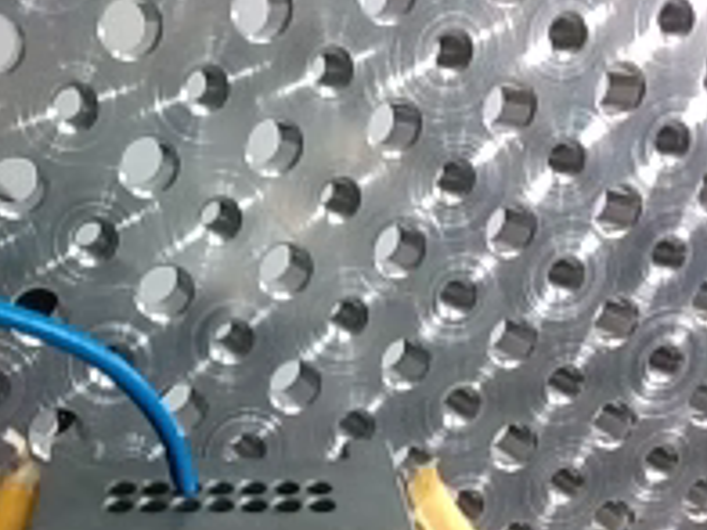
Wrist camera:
[INFO] sensor-to-spot at (571, 37) distance: 18.5 cm
[INFO] sensor-to-spot at (557, 149) distance: 19.1 cm
[INFO] sensor-to-spot at (560, 402) distance: 20.1 cm
[INFO] sensor-to-spot at (156, 99) distance: 16.1 cm
